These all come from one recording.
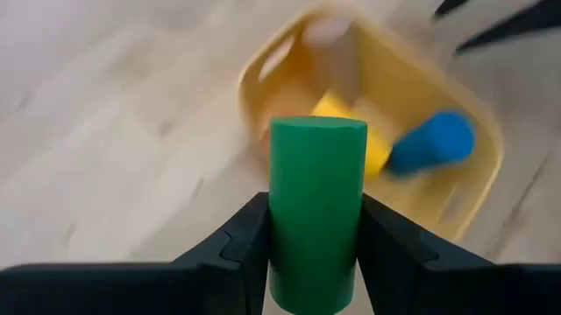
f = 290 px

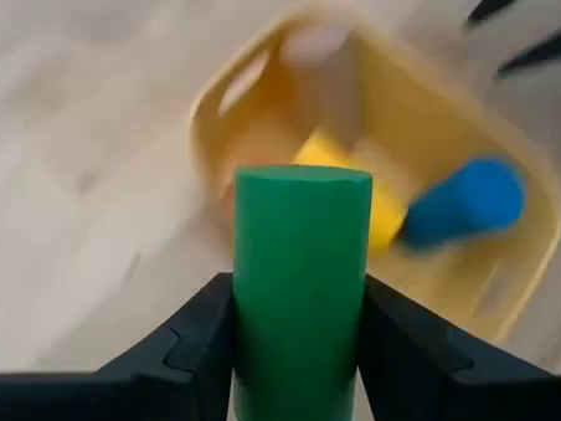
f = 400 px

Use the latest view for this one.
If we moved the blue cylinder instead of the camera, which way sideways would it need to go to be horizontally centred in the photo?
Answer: Left
